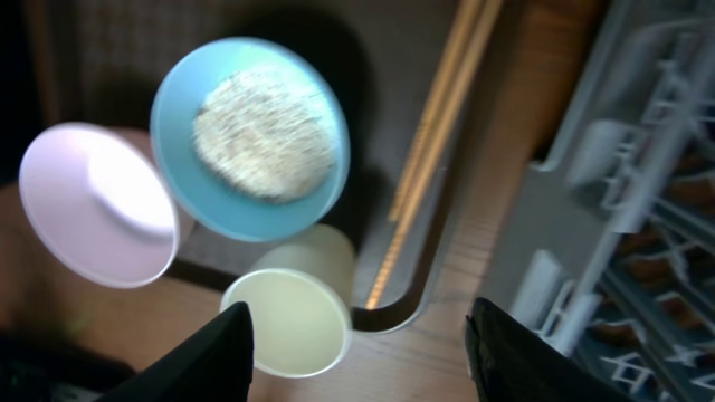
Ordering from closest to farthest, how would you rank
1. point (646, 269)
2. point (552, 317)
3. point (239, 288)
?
point (552, 317)
point (239, 288)
point (646, 269)

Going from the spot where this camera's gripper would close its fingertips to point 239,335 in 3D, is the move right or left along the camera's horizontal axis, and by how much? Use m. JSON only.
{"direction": "left", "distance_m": 0.026}

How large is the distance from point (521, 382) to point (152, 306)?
0.36m

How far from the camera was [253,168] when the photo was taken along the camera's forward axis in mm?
251

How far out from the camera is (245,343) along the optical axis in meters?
0.09

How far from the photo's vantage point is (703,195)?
0.22m

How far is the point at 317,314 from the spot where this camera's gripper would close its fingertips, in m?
0.14

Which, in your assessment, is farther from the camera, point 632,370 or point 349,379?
point 349,379

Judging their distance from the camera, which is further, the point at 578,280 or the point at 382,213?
the point at 382,213

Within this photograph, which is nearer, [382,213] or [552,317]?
[552,317]

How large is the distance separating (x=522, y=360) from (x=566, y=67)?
0.674 ft

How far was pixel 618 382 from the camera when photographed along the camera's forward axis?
25.9 cm

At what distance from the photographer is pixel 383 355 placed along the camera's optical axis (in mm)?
314

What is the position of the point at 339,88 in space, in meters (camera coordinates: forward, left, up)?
(0.239, 0.010, 0.073)

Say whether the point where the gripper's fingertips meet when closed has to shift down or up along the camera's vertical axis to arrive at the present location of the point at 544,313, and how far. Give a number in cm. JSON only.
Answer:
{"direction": "down", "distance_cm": 2.8}

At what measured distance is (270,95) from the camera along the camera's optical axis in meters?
0.23

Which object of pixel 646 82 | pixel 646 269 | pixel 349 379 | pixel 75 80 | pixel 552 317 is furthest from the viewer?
pixel 349 379

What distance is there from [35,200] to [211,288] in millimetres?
140

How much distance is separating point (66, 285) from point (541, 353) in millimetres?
425

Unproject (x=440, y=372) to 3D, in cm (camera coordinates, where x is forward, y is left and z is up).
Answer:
(31.1, -7.5, -14.9)

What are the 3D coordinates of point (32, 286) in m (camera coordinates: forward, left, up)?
(0.355, 0.318, -0.086)

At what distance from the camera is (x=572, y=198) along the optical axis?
6.94 inches

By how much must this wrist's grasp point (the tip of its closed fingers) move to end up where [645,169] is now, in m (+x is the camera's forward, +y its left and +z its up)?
(0.041, -0.110, 0.046)

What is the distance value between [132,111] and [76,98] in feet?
0.15

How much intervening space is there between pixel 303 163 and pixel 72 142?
0.15 metres

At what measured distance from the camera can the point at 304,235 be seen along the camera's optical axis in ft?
0.82

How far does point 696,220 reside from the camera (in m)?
0.17
